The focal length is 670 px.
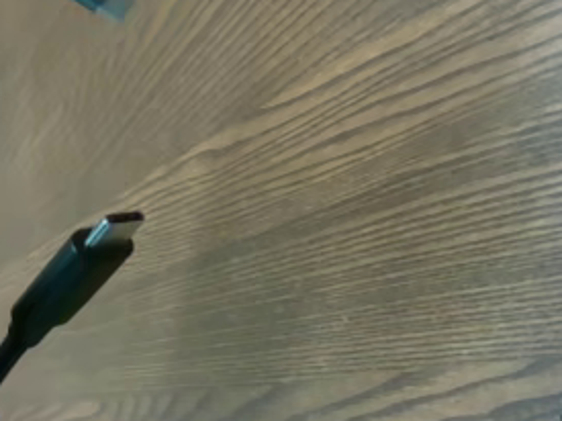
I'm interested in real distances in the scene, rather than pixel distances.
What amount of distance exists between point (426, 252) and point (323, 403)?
0.116 metres

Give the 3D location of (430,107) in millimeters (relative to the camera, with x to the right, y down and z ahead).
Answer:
(70, -49, 313)

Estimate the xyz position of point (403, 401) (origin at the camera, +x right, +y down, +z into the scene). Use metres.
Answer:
(0.060, 0.093, 0.339)

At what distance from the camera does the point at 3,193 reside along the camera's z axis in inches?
31.53

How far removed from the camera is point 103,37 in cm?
56.9

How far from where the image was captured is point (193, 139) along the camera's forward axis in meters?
0.468

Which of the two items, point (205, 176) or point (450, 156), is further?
point (205, 176)

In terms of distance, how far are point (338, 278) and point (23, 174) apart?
50.0 centimetres

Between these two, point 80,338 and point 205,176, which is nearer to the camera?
point 205,176

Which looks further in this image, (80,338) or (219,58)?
(80,338)

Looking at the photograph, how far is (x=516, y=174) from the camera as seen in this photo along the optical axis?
0.929ft

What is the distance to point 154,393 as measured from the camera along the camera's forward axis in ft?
1.745

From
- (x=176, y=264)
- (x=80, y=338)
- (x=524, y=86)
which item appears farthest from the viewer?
(x=80, y=338)

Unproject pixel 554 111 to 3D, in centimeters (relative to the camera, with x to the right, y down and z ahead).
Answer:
(10.9, -4.0, 26.8)

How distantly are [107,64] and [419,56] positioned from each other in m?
0.339

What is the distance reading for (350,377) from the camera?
14.41 inches

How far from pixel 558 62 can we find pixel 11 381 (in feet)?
2.406

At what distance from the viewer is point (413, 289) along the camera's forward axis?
329 mm

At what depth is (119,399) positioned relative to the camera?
0.580 meters

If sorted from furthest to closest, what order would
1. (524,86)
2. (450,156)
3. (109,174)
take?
(109,174) > (450,156) > (524,86)

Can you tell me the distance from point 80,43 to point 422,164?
409mm

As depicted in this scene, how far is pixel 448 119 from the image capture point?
1.005 ft

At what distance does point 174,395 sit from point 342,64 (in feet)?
0.944
